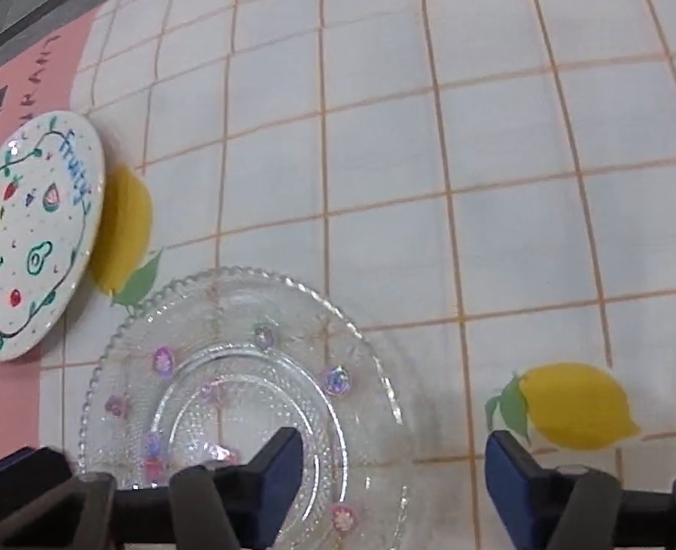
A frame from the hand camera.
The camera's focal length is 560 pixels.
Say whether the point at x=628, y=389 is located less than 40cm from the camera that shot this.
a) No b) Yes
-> b) Yes
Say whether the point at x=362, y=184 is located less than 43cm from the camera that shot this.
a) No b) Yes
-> b) Yes
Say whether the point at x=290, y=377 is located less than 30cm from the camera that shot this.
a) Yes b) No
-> a) Yes
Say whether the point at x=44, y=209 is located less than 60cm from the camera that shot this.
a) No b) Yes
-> b) Yes
